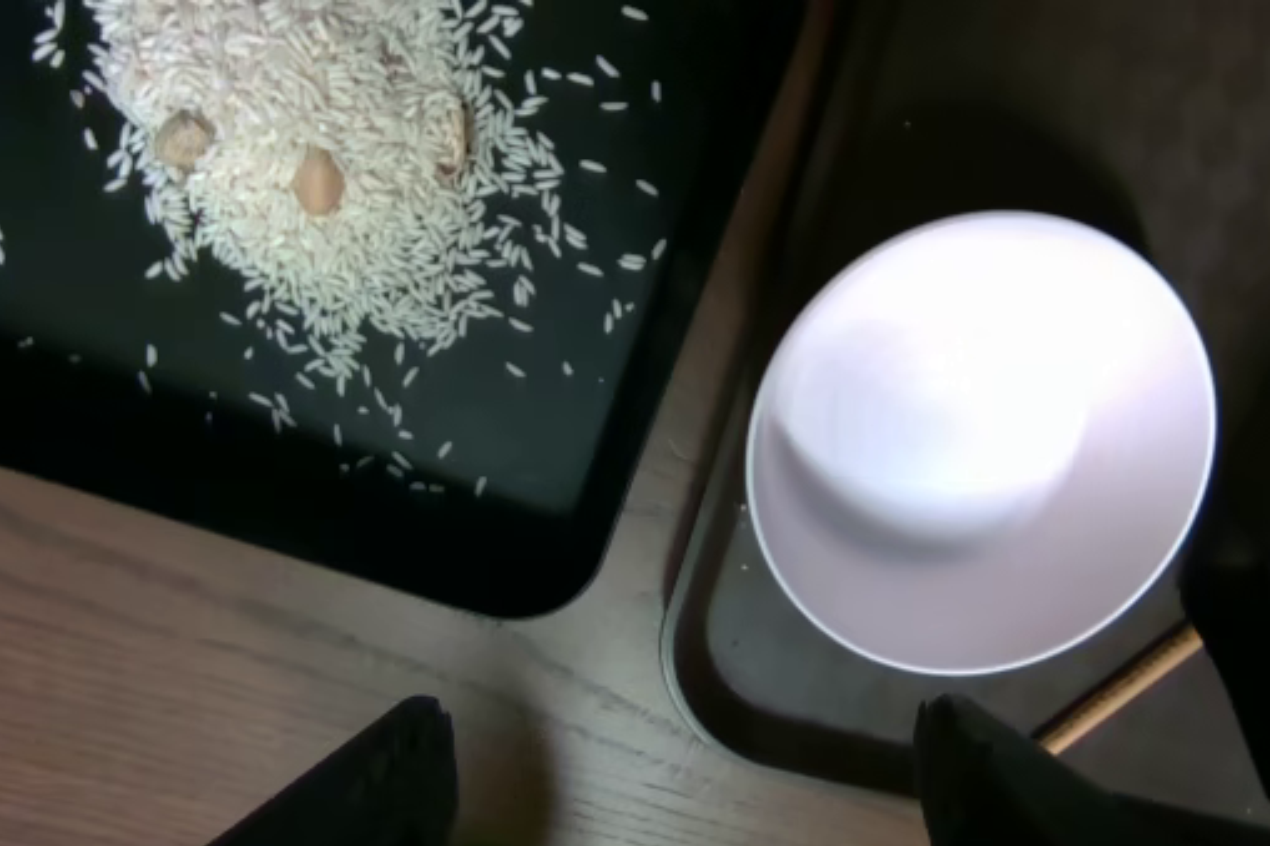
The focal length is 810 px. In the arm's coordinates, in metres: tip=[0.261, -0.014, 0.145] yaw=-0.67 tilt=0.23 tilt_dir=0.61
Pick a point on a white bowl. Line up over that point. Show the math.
White bowl: at (981, 445)
Going straight down, the gripper lands at: (645, 453)
Gap right in the picture ≈ 0.102 m
Gap up in the picture ≈ 0.000 m
Picture right, in the arm's axes = (cos(yaw), sin(yaw)) = (cos(-0.67), sin(-0.67)) = (0.784, -0.621)
Picture up, in the arm's axes = (-sin(yaw), cos(yaw)) = (0.621, 0.784)
Move = gap right × picture right + gap up × picture up = 0.102 × (0.784, -0.621) + 0.000 × (0.621, 0.784) = (0.080, -0.063) m
Goal = tip + move = (0.261, -0.014) + (0.080, -0.063) = (0.341, -0.077) m
Distance to move = √(0.080² + (-0.063)²) = 0.102 m
Lined up already (within 0.02 m)? 0.102 ≥ 0.02, so no
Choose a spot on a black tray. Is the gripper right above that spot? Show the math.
Black tray: at (1, 400)
Going straight down, the gripper lands at: (645, 453)
Gap right in the picture ≈ -0.185 m
Gap up in the picture ≈ 0.014 m
Picture right, in the arm's axes = (cos(yaw), sin(yaw)) = (cos(-0.67), sin(-0.67)) = (0.784, -0.621)
Picture up, in the arm's axes = (-sin(yaw), cos(yaw)) = (0.621, 0.784)
Move = gap right × picture right + gap up × picture up = -0.185 × (0.784, -0.621) + 0.014 × (0.621, 0.784) = (-0.136, 0.126) m
Goal = tip + move = (0.261, -0.014) + (-0.136, 0.126) = (0.125, 0.112) m
Distance to move = √((-0.136)² + 0.126²) = 0.185 m
Lined up (within 0.02 m)? 0.185 ≥ 0.02, so no
